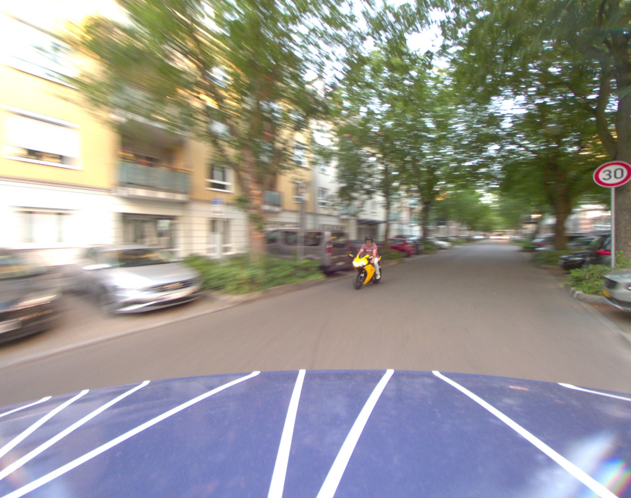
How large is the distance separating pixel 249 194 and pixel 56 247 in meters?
7.07

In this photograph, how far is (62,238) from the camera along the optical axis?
8584mm

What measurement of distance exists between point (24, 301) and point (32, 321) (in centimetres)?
39

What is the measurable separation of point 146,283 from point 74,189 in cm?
638

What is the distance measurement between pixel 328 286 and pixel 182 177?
7722mm

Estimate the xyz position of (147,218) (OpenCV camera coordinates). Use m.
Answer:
(-7.97, -1.43, 11.86)

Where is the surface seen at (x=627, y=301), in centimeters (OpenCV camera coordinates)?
(523, 88, 469)

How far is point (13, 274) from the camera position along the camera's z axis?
223 inches

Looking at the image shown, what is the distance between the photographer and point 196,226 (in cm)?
1240

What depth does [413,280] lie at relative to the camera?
10718 millimetres

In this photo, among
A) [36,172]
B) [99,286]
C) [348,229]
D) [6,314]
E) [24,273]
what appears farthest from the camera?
[348,229]

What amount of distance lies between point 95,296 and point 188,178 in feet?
22.9

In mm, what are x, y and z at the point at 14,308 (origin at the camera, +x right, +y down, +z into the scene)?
(-4603, 907, 3771)

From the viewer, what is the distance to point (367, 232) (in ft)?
107

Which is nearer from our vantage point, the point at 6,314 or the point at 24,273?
the point at 6,314

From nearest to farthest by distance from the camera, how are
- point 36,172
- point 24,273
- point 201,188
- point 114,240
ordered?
point 24,273 → point 36,172 → point 114,240 → point 201,188

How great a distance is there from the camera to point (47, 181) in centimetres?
802

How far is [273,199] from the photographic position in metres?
15.9

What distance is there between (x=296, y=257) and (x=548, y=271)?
11712mm

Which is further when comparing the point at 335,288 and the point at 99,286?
the point at 335,288

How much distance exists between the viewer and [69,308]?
6.23 metres

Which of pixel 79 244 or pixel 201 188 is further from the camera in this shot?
pixel 201 188

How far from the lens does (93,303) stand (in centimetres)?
569
